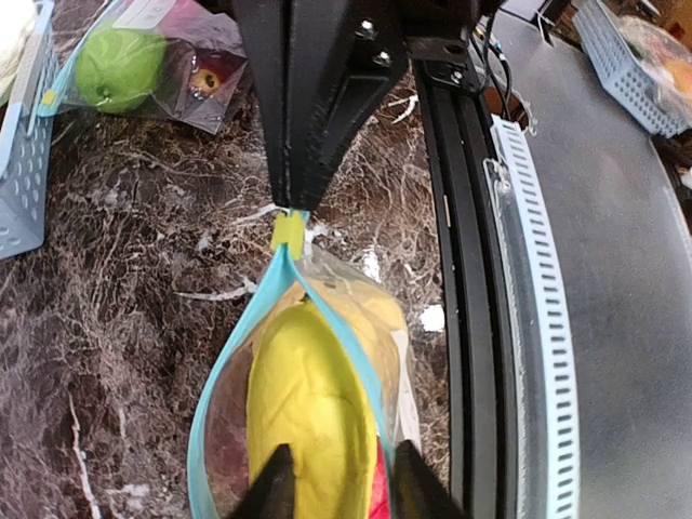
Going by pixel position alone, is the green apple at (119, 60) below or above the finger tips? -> above
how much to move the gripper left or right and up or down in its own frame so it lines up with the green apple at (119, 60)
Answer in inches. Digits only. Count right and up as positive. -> (-6.0, 5.2)
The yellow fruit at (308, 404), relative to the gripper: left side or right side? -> left
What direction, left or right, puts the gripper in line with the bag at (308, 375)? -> left
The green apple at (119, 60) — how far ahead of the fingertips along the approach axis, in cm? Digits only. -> 17.6
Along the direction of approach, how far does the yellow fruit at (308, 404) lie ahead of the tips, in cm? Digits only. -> 1.2
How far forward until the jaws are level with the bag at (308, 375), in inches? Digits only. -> 0.7
